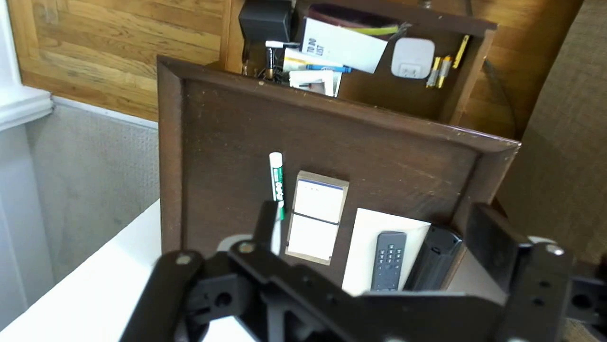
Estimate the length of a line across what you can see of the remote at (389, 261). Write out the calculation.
Physical span ~ 4.4 cm
Edges: (374, 259), (401, 263)
Span in pixels = sqrt((401 - 374)**2 + (263 - 259)**2) = 27 px
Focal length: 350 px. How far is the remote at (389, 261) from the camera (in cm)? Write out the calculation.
Depth = focal length * physical span / span in pixels = 350 * 4.4 / 27 = 57.0 cm
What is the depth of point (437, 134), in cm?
45.5
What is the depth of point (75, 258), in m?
1.826
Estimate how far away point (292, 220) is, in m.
0.572
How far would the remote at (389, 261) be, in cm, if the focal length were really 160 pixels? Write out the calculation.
Depth = focal length * physical span / span in pixels = 160 * 4.4 / 27 = 26.1 cm
